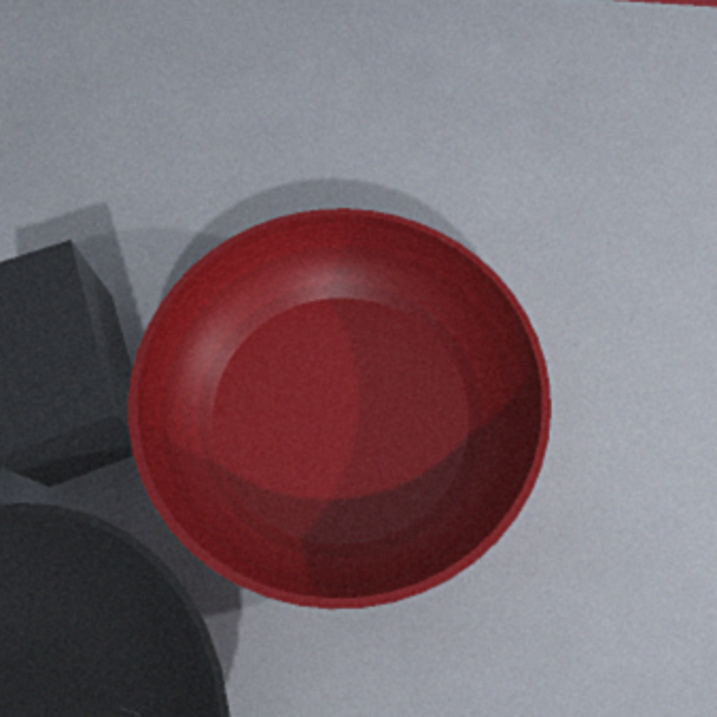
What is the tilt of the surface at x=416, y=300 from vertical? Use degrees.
49 degrees
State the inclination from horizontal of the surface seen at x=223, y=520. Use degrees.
47 degrees
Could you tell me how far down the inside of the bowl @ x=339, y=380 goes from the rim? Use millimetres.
40 mm
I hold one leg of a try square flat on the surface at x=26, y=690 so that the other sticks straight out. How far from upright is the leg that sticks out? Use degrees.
0 degrees
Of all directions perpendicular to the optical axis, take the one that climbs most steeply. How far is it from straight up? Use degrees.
67 degrees
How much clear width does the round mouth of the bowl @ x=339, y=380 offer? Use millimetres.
161 mm
